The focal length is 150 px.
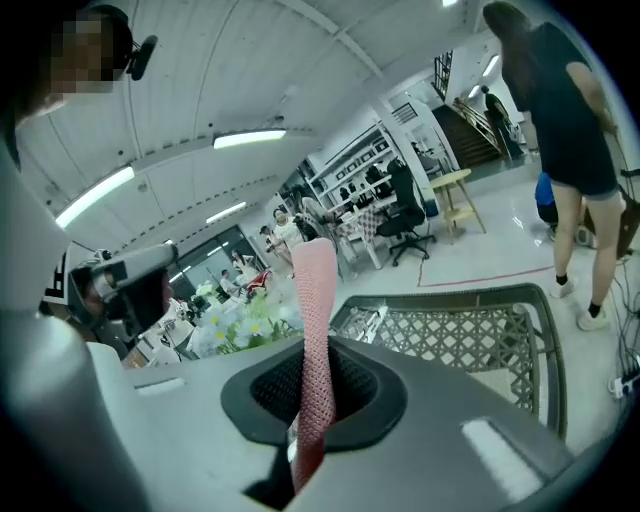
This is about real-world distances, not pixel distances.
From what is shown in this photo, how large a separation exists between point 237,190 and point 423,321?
4.403m

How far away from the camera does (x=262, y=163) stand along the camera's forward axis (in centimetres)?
310.3

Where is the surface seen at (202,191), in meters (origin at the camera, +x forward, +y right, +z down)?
(2.533, -2.443, -1.419)

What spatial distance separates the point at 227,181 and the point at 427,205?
163.41 inches

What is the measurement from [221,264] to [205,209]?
1.974 meters

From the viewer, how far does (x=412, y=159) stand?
2.213m

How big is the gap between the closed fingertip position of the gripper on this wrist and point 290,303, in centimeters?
280.4

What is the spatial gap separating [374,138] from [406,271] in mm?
2415

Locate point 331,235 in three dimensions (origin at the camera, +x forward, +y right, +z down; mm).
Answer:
(2058, 165, -329)

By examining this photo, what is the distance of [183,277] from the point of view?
12.256 ft

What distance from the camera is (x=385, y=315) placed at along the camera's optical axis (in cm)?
43.3

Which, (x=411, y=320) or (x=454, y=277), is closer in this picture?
(x=411, y=320)

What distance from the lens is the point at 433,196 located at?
2.293 metres

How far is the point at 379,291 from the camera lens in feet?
5.141

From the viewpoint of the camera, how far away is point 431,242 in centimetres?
170.8

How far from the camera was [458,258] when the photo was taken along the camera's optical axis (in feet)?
3.883

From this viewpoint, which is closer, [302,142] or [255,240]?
[302,142]

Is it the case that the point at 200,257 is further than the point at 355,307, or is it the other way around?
the point at 200,257

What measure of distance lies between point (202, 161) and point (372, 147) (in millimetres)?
2883

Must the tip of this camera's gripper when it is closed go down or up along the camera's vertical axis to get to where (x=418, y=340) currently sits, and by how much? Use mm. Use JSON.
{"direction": "down", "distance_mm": 142}

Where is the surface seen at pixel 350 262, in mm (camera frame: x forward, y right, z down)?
(2736, 569, 59)

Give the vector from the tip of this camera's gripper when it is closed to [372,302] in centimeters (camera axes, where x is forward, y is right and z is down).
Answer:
(40.7, 19.7, 10.2)

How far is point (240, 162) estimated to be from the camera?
254.6 cm

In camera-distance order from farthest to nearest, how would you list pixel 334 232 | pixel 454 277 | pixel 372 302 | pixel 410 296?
pixel 334 232 → pixel 454 277 → pixel 372 302 → pixel 410 296

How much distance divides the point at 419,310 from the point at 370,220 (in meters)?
1.748

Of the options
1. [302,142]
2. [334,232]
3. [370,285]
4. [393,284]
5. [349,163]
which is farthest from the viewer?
[302,142]

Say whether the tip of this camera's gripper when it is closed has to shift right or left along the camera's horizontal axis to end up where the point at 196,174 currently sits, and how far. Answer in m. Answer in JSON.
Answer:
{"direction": "left", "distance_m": 2.122}
